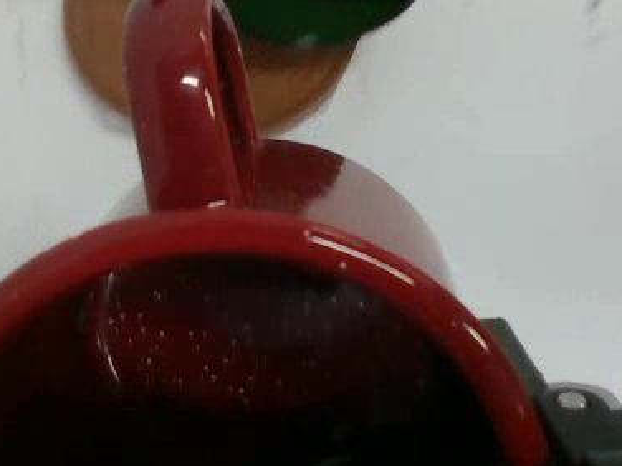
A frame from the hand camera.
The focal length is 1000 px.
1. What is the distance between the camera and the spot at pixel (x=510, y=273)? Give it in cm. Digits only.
45.7
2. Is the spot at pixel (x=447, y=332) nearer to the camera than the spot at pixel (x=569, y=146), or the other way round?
spot at pixel (x=447, y=332)
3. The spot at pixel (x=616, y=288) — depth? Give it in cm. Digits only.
44.8
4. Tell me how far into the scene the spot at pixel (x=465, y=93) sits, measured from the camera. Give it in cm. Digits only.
48.0
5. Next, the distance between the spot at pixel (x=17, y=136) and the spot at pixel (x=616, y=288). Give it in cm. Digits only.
29.0
